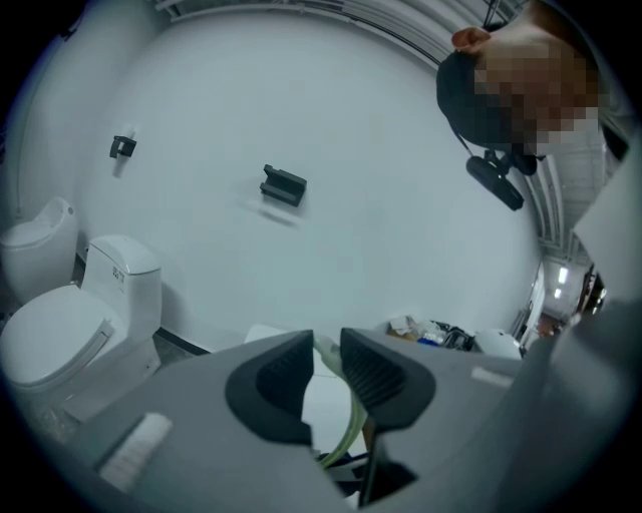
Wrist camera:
How far from the camera would you say the spot at (222,248) is?

The image puts the spot at (222,248) at a depth of 61.3 cm.

How far from the camera would you say the spot at (373,156) is?

The image puts the spot at (373,156) at a depth of 63.1 cm.

How far from the camera would you say the spot at (216,223) is?

The image puts the spot at (216,223) at a depth of 59.0 cm.

How far from the camera would you say the spot at (363,249) is?

The image puts the spot at (363,249) at a depth of 70.6 cm.

How far from the camera would you say the spot at (402,133) is?

The image puts the spot at (402,133) at a depth of 62.6 cm.

How far from the camera would you say the spot at (347,178) is?

The image puts the spot at (347,178) at a depth of 63.6 cm.

At what distance from the camera does the spot at (235,189) appear?

The distance from the camera to the spot at (235,189) is 57.7 cm.

Next, the distance between the spot at (216,223) and the spot at (347,178).

Straight-line distance, the spot at (216,223) to the spot at (347,178): 63.2 cm.

